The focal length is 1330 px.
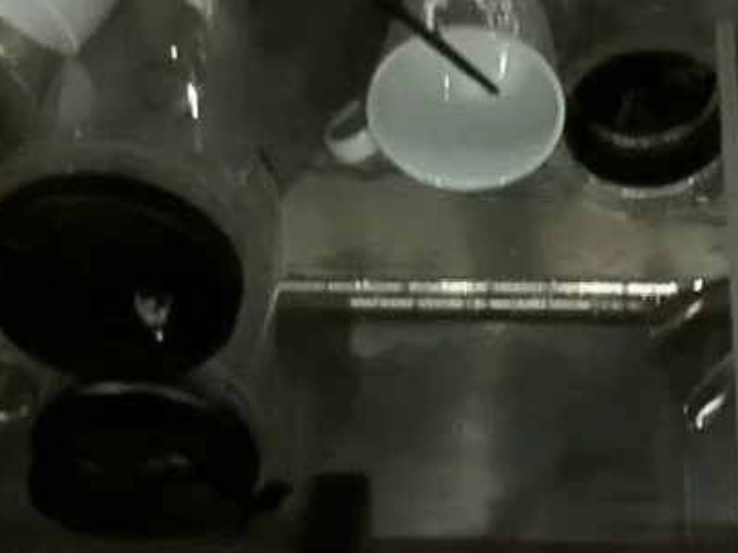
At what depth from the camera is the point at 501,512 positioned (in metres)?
0.645

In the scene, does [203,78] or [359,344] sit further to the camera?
[359,344]

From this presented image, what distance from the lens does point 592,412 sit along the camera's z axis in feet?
2.228

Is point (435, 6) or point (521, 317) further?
point (521, 317)

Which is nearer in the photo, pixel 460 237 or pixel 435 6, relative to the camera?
pixel 435 6

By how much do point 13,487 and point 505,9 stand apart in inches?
12.45

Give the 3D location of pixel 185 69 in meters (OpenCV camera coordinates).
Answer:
(-0.072, -0.082, 0.548)

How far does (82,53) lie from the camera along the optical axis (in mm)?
562

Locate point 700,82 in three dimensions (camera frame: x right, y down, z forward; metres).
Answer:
(0.153, -0.089, 0.611)

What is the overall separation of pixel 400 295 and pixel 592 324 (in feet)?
0.345

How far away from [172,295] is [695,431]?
31.0 cm

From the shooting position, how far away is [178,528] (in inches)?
22.06

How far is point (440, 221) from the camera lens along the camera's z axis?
68.4cm

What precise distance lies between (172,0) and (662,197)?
9.91 inches

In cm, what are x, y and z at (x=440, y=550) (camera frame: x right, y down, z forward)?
(3.5, 13.2, 63.2)

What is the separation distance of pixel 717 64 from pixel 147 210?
27.8 centimetres

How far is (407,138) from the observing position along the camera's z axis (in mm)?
599

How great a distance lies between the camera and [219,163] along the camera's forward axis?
0.510 m

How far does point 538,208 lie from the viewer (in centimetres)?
67.1

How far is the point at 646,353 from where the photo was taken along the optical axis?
70.0 centimetres

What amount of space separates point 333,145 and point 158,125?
142mm
